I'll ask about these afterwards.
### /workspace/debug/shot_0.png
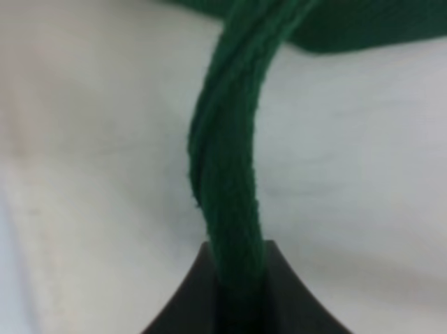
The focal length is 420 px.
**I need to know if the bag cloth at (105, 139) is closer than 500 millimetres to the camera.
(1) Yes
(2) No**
1

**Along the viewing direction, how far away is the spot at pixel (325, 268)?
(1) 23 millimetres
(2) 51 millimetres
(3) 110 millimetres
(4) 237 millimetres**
4

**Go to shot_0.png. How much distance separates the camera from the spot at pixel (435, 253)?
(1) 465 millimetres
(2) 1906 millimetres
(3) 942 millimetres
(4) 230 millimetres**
4

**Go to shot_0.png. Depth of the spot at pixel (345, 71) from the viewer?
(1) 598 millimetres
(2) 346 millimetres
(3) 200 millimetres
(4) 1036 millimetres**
3

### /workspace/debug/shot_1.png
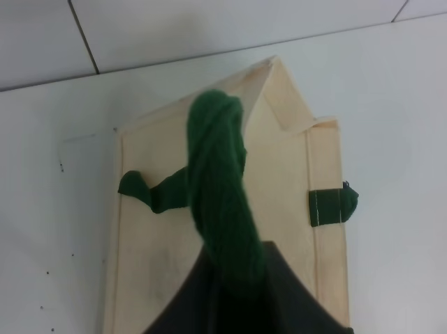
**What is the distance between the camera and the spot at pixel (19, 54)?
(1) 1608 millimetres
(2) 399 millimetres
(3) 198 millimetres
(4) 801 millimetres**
2

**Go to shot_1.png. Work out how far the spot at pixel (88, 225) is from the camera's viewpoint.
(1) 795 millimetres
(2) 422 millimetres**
2

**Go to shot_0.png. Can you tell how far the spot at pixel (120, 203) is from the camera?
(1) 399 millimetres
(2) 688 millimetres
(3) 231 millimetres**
3

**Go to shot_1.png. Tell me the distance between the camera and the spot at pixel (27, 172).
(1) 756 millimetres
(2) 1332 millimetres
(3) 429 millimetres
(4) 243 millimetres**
3

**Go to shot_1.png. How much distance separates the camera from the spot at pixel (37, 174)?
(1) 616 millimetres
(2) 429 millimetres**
2

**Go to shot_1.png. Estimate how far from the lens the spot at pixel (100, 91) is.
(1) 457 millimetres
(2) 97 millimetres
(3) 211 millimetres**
1

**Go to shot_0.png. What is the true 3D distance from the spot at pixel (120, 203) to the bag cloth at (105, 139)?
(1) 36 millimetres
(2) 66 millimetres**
1

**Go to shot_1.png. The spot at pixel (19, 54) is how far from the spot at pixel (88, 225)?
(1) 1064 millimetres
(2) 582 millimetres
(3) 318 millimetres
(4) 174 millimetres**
4

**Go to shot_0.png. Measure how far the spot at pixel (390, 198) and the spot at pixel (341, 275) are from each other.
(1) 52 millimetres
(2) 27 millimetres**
1

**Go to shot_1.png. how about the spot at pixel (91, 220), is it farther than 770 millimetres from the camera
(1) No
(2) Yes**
1

